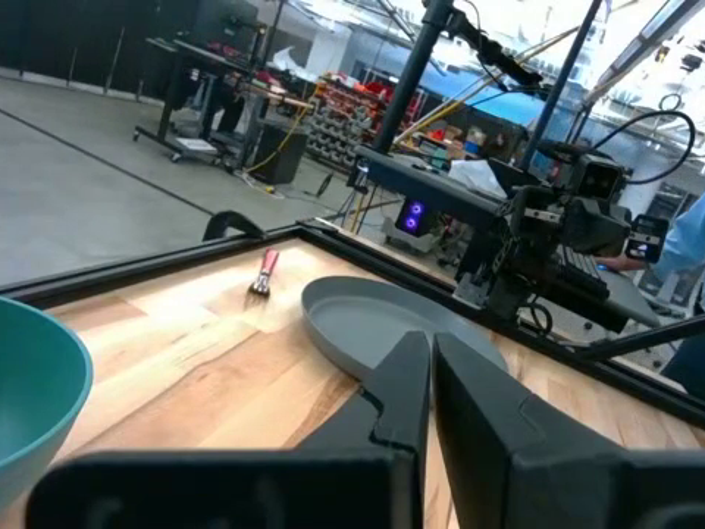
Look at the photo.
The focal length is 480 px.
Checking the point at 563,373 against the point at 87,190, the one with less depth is the point at 563,373.
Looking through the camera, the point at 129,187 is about 3.0 m away.
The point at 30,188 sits 2.6 m from the camera.
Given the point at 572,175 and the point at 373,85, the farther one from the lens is the point at 373,85.
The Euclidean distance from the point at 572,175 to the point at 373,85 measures 4.1 m.
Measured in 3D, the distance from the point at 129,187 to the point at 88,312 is 2.9 m.
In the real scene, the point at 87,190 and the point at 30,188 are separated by 0.3 m, point to point.
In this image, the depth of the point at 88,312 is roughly 0.4 m.
